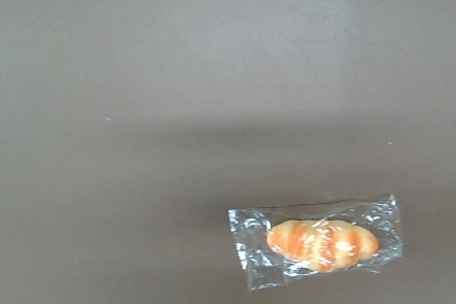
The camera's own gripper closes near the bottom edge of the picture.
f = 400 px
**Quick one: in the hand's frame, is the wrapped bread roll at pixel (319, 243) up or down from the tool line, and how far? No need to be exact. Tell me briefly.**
Go 86 millimeters down.

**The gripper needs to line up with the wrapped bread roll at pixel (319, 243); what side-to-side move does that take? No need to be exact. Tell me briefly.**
Approximately 82 millimeters right.

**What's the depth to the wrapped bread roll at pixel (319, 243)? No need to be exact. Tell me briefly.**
About 469 millimeters from the camera.

